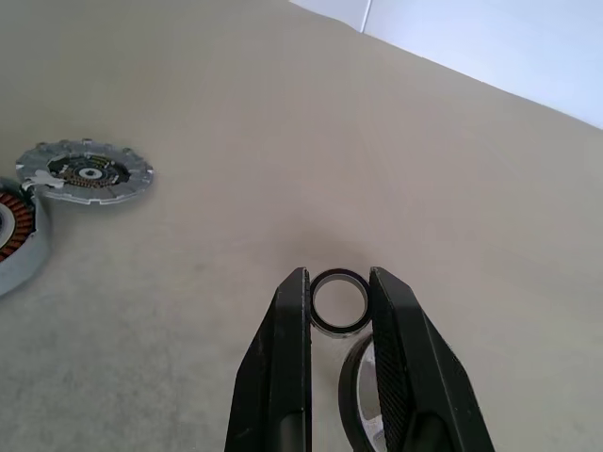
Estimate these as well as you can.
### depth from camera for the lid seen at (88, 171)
Around 281 mm

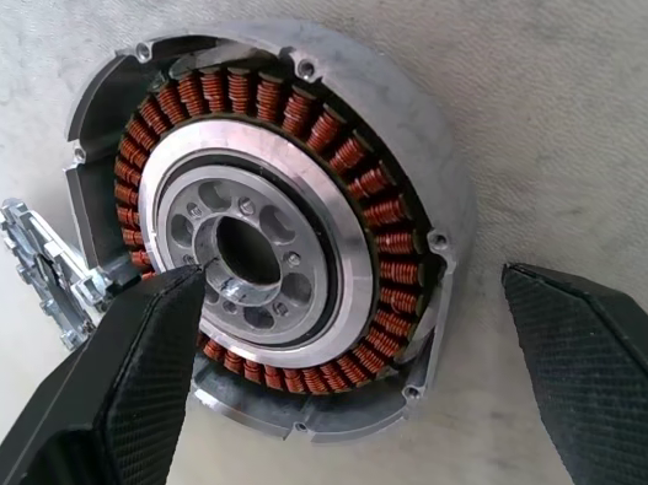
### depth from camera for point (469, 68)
Around 87 mm

